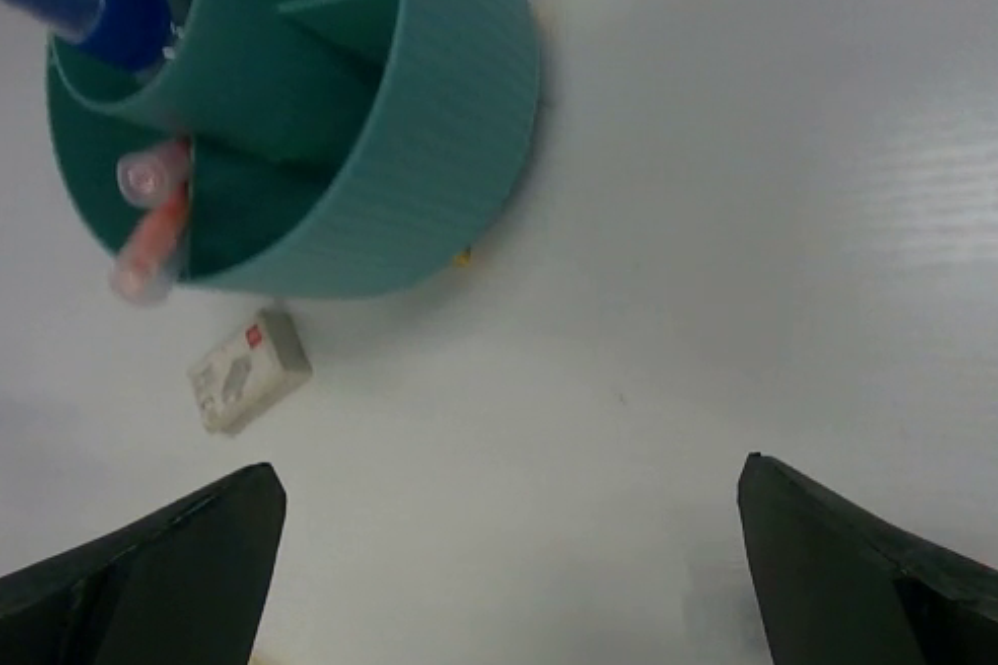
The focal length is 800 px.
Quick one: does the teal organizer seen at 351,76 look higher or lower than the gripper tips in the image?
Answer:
The teal organizer seen at 351,76 is higher in the image.
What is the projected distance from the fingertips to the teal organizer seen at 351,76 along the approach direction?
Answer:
The gripper's remaining advance to be level with the teal organizer seen at 351,76 is 14.5cm.
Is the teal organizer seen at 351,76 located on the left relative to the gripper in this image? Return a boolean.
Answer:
true
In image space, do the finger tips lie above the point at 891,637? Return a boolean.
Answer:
True.
